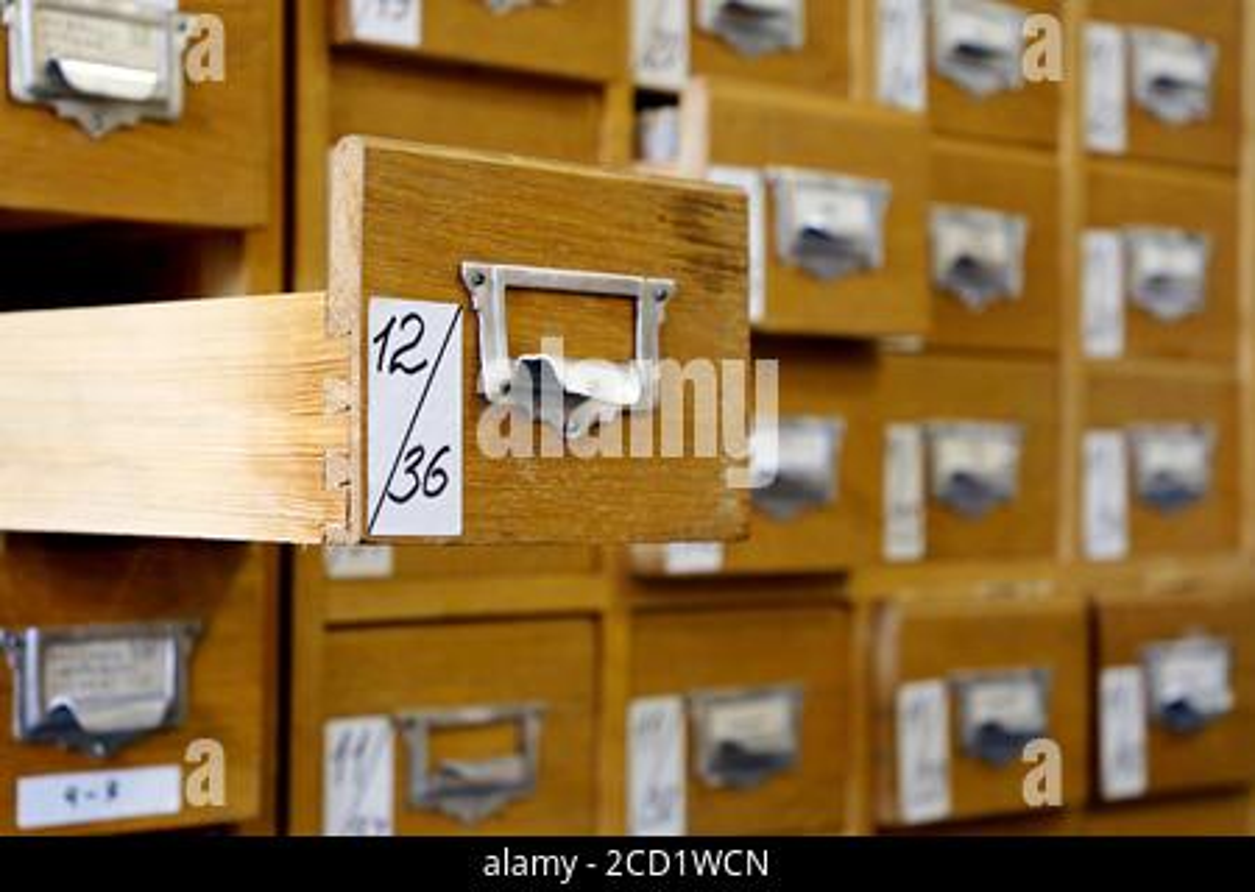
* **farther target (the spot at (826, 235), the spot at (85, 349)):** the spot at (826, 235)
* **the spot at (801, 266) camera range:** 1.7 m
* **Euclidean distance the spot at (369, 575) to the metal label holder located at (556, 374):** 0.4 m
* **camera depth of the metal label holder located at (556, 374):** 1.1 m
